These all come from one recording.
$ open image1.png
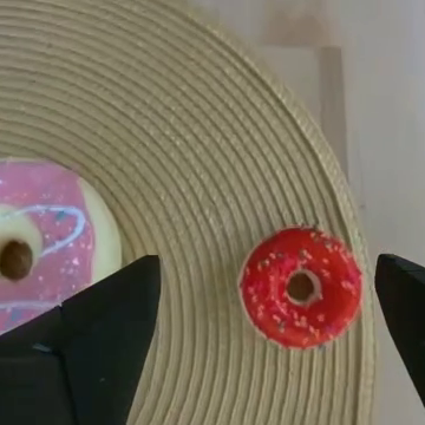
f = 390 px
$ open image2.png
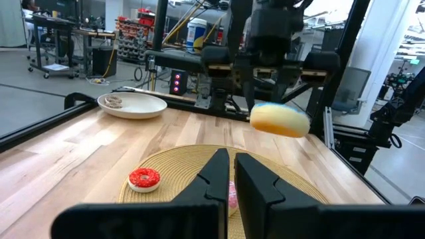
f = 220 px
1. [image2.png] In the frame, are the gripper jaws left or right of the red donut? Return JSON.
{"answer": "right"}
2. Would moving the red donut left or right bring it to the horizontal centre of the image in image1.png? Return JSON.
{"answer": "left"}
